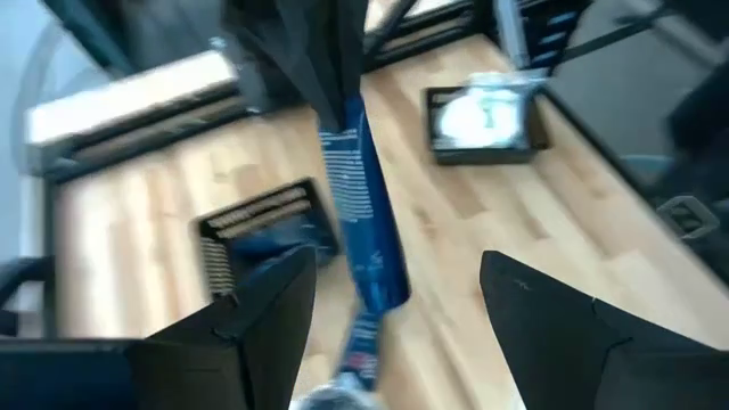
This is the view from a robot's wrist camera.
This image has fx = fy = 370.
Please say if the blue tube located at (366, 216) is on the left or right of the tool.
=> Left
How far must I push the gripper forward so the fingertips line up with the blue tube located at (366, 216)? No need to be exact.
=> About 6 centimeters
